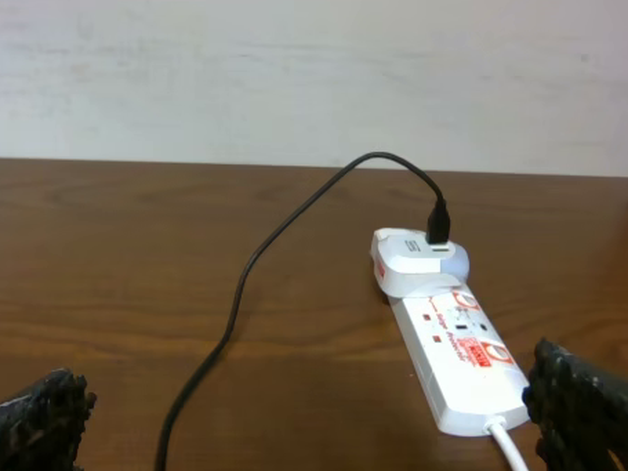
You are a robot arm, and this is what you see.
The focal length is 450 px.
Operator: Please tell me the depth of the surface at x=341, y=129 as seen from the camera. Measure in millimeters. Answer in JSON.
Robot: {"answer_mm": 604}
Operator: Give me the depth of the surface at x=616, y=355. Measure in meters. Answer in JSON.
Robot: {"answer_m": 0.351}
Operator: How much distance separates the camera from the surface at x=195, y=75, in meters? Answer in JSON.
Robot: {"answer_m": 0.549}
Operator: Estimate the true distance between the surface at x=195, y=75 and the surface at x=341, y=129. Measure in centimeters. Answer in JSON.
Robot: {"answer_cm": 20.1}
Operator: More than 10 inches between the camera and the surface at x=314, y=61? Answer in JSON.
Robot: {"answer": true}
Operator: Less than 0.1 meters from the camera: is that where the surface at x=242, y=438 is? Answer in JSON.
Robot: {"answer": false}
